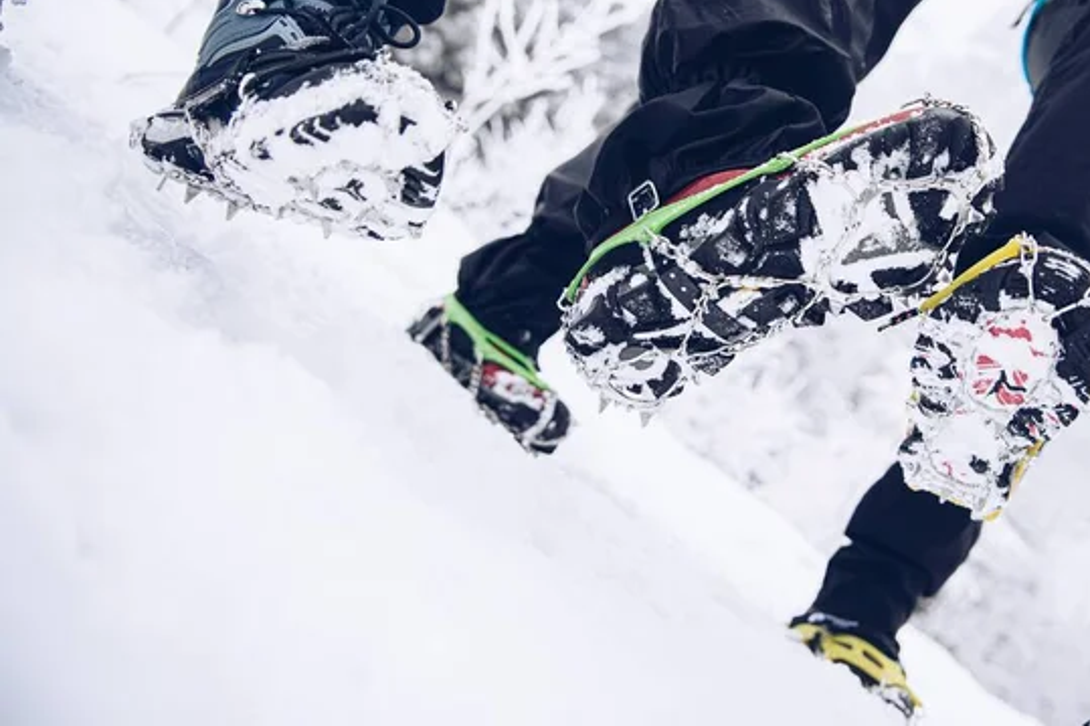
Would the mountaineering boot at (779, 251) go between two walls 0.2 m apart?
yep

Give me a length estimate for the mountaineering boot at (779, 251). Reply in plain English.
About 0.290 m, I think.

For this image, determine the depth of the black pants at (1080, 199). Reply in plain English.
Close to 0.917 m.

